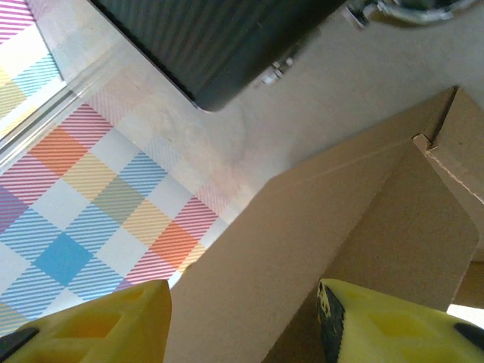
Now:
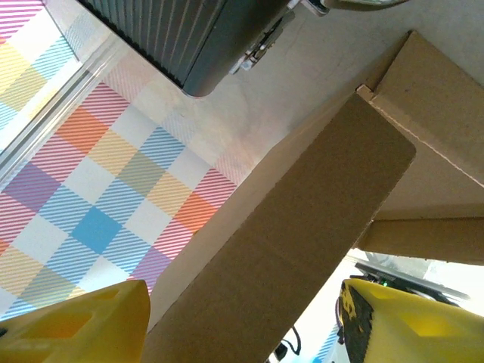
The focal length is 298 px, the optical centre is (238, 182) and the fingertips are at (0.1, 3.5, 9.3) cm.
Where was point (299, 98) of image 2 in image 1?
[305, 125]
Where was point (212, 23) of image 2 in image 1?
[258, 19]
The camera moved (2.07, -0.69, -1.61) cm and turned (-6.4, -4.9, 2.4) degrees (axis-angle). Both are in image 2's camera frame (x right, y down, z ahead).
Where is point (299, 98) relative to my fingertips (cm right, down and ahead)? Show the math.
Same point in image 1: (305, 125)
Lens distortion: small
Corrected for the turn = (305, 125) rotated by (6.4, 4.9, -2.4) degrees = (331, 84)
Disparity in x = 331 − 299 = 32 px
Pixels from centre = 331 − 238 = 93 px
Depth = (focal length × move right − pixels from centre × move ahead) ÷ disparity = (298 × 2.07 − 93 × (-1.61)) ÷ 32 = (616.86 − (-149.73)) ÷ 32 = 766.59 ÷ 32 = 24.0 cm
Right of the camera = (x − centre x) × depth ÷ focal length = (299 − 238) × 24.0 ÷ 298 = 4.9 cm
Down from the camera = (y − centre y) × depth ÷ focal length = (98 − 182) × 24.0 ÷ 298 = -6.8 cm
Offset = (right, down, depth) − fingertips = (4.9, -6.8, 24.0) − (0.1, 3.5, 9.3) = (4.8, -10.3, 14.7) cm
Between the fingers? no
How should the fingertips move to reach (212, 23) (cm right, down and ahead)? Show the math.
Same point in image 1: (258, 19)
Lens distortion: small
Corrected for the turn = (258, 19) rotated by (6.4, 4.9, -2.4) degrees = (278, -30)
Disparity in x = 278 − 212 = 66 px
Pixels from centre = 278 − 238 = 40 px
Depth = (focal length × move right − pixels from centre × move ahead) ÷ disparity = (298 × 2.07 − 40 × (-1.61)) ÷ 66 = (616.86 − (-64.4)) ÷ 66 = 681.26 ÷ 66 = 10.3 cm
Right of the camera = (x − centre x) × depth ÷ focal length = (212 − 238) × 10.3 ÷ 298 = -0.9 cm
Down from the camera = (y − centre y) × depth ÷ focal length = (23 − 182) × 10.3 ÷ 298 = -5.5 cm
Offset = (right, down, depth) − fingertips = (-0.9, -5.5, 10.3) − (0.1, 3.5, 9.3) = (-1.0, -9.0, 1.0) cm
Between the fingers? no
